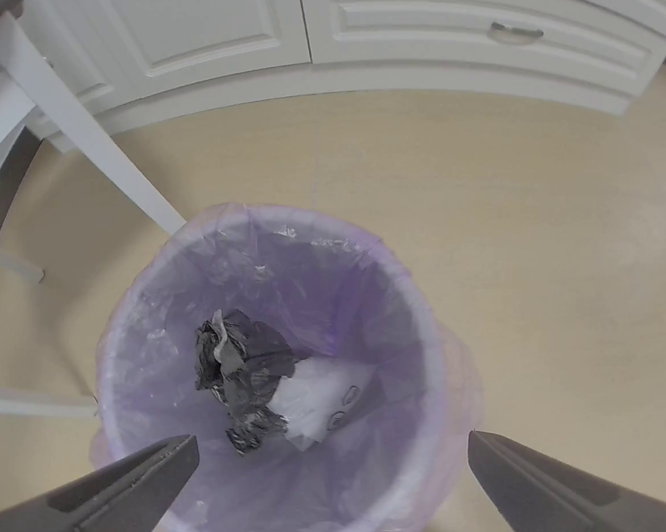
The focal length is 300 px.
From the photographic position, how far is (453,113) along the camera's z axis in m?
0.57

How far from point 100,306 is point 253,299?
0.44 meters

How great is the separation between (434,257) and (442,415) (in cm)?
32.6

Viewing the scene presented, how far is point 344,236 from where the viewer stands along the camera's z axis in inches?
7.63

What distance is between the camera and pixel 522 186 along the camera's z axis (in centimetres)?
48.1

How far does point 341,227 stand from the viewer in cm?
19.6

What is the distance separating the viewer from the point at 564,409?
1.089 feet

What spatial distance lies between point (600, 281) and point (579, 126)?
0.40 m

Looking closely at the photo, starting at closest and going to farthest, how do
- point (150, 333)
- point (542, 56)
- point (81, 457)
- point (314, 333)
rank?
point (150, 333), point (314, 333), point (81, 457), point (542, 56)

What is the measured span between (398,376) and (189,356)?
0.17 metres

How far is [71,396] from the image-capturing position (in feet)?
1.30

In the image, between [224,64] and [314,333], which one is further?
[224,64]

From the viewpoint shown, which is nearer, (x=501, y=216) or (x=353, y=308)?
(x=353, y=308)

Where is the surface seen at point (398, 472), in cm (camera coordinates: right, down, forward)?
(3.7, 11.2, 13.7)

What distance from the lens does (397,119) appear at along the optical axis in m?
0.57

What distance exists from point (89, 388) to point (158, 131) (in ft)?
1.97

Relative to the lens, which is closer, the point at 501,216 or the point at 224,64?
the point at 501,216

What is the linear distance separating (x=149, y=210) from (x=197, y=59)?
17.36 inches

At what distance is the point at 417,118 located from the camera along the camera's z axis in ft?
1.86

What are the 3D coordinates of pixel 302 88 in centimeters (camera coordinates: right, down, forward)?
(-6.5, -39.5, 60.8)

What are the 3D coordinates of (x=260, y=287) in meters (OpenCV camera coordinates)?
(-0.056, 0.016, 0.227)

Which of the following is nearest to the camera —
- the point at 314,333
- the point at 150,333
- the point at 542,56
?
the point at 150,333

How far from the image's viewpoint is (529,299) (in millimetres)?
401
